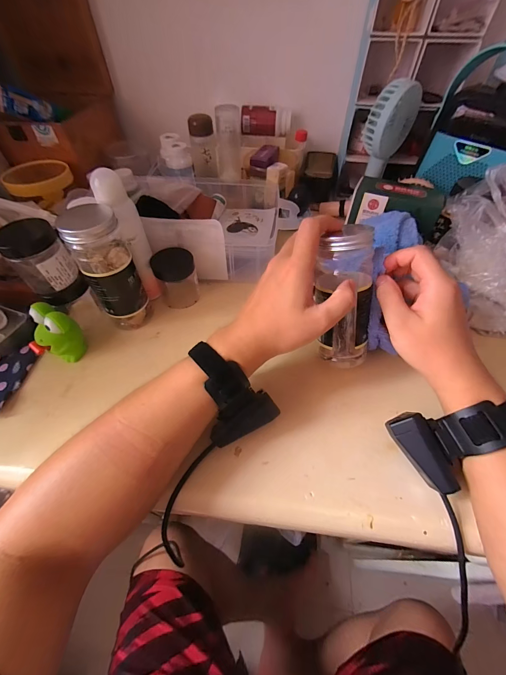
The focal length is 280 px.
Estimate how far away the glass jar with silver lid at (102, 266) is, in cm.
35.1
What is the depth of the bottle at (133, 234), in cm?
36.3
